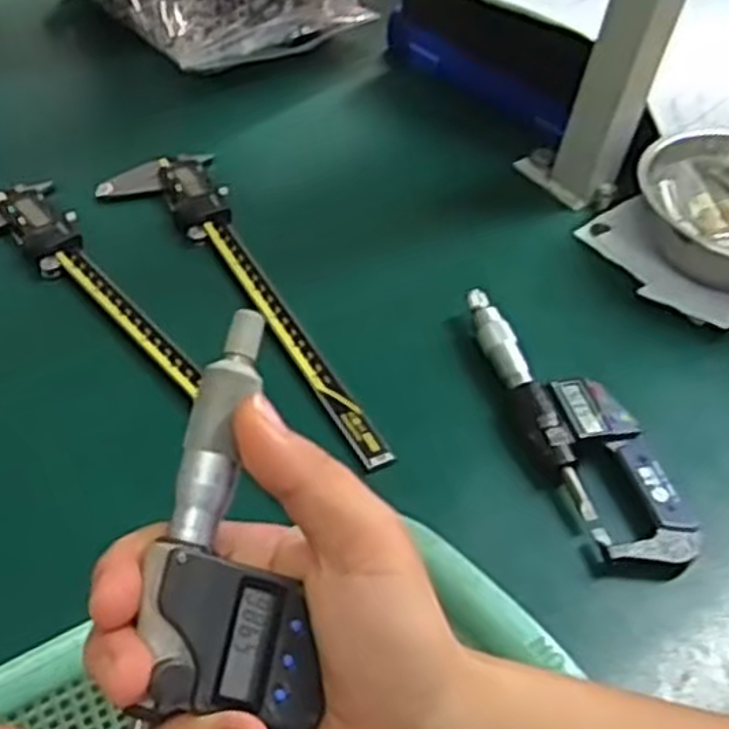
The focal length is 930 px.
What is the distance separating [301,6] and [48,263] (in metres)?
0.319

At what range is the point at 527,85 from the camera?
0.682 metres

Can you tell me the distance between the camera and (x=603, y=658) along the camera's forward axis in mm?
421

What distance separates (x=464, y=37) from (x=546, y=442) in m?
0.351

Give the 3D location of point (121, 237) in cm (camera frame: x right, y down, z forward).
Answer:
(-15.6, -8.0, 58.5)

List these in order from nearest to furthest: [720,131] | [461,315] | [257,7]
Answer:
[461,315] < [720,131] < [257,7]

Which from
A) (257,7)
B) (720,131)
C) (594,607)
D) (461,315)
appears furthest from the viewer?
(257,7)

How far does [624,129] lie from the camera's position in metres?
0.627

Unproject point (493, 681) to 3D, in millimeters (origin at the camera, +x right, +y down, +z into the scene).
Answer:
(33, 84, 246)

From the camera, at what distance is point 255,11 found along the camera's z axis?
0.709 metres

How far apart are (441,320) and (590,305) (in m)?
0.088

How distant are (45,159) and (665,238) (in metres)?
0.433

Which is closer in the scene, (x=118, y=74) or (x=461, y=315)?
(x=461, y=315)

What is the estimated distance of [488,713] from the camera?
0.242 m

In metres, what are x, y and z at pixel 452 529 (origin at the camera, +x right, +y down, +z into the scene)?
(0.042, 0.084, 0.471)

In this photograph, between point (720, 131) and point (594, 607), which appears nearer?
point (594, 607)

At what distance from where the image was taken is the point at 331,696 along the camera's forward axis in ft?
0.805

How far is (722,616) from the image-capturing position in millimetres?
445

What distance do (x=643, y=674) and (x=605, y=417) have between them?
0.134 metres

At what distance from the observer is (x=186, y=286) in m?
0.560

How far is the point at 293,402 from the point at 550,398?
0.439ft

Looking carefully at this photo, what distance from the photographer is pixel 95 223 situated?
0.592 metres

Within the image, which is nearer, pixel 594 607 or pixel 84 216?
pixel 594 607
